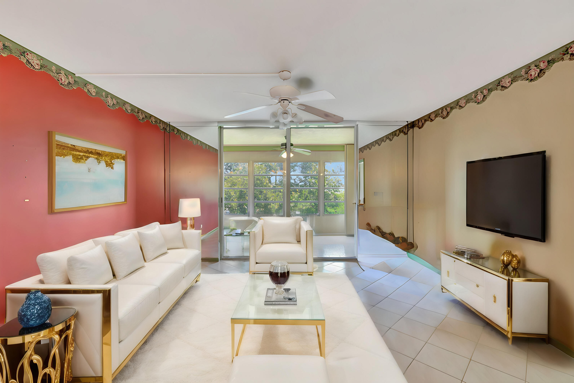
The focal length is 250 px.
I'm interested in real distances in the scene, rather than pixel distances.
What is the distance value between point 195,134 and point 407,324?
165 inches

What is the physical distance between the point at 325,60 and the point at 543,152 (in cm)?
201

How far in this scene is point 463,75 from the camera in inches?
100

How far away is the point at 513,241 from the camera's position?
2.47 m

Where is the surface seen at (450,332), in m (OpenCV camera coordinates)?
(1.45, 1.25, 2.19)

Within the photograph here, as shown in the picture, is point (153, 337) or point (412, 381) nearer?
point (412, 381)

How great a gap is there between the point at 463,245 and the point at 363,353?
7.48 feet

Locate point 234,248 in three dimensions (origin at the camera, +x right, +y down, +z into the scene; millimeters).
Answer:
(-937, 1023, 4457)

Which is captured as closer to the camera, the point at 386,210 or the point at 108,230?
the point at 108,230

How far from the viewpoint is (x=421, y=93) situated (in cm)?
303

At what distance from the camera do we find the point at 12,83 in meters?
2.12

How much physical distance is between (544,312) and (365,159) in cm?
299

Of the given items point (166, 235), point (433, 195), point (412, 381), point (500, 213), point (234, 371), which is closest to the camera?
point (234, 371)

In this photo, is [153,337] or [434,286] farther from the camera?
[434,286]

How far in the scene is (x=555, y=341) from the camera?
202 cm

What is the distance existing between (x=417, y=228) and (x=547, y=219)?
85.2 inches

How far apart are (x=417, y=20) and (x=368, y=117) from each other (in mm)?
2460

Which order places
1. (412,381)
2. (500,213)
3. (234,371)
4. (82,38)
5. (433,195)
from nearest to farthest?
(234,371) → (412,381) → (82,38) → (500,213) → (433,195)

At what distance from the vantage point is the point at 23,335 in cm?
126

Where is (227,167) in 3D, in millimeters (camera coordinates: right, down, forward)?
(-1066, -426, 4438)

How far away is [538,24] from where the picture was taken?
1760 millimetres

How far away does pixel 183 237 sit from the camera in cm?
328

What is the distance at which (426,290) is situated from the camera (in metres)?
3.11
